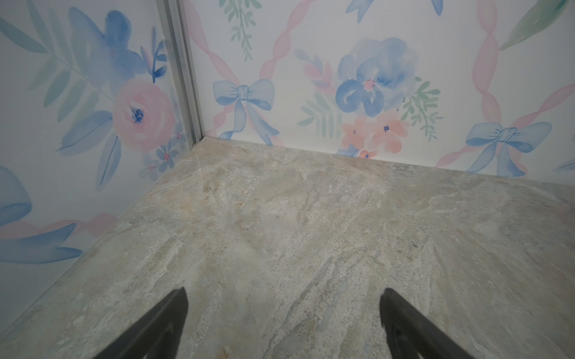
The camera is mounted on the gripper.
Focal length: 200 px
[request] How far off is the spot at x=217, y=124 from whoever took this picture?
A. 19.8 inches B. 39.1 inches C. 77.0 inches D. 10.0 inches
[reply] A. 19.8 inches
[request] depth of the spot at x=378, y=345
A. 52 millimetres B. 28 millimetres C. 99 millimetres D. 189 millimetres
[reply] D. 189 millimetres
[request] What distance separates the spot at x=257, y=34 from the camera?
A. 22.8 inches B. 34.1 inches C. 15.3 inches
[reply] C. 15.3 inches
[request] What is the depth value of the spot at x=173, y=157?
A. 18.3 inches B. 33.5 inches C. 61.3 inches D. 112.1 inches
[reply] A. 18.3 inches
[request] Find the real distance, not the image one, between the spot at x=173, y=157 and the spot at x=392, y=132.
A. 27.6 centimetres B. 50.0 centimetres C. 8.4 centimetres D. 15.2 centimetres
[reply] B. 50.0 centimetres
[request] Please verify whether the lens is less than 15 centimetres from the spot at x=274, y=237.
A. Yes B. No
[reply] B. No
